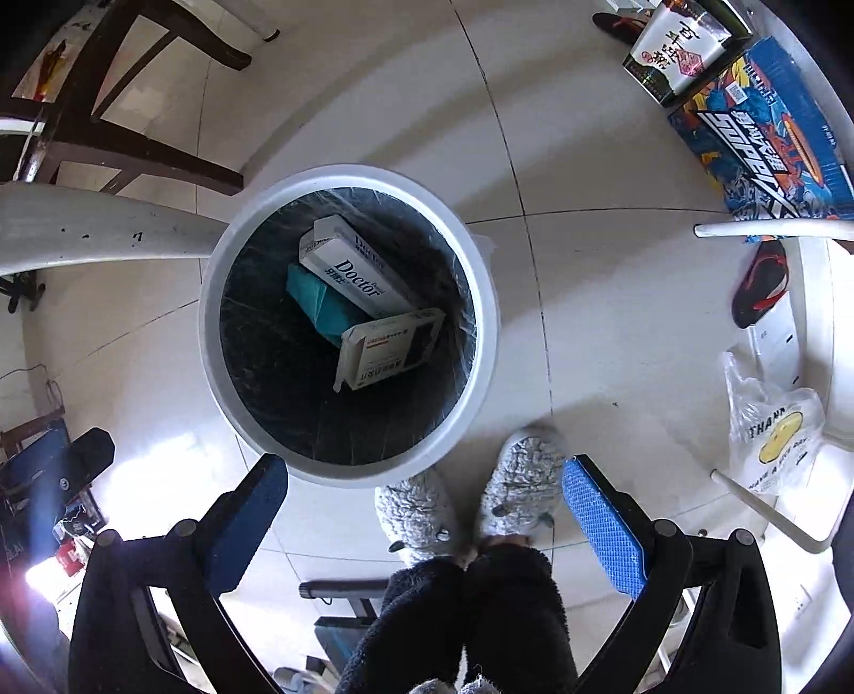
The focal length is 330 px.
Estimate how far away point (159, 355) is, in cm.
54.5
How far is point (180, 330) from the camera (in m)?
0.525
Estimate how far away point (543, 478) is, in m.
0.445
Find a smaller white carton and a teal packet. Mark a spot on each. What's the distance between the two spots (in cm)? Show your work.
Smaller white carton: pixel (389, 347), depth: about 30.2 cm
Teal packet: pixel (315, 301), depth: about 27.6 cm
Difference in the image plane: about 7.5 cm
Depth difference = 30.2 - 27.6 = 2.6 cm
Total distance = sqrt(difference in the image plane^2 + depth difference^2) = sqrt(7.5^2 + 2.6^2) = 7.9 cm
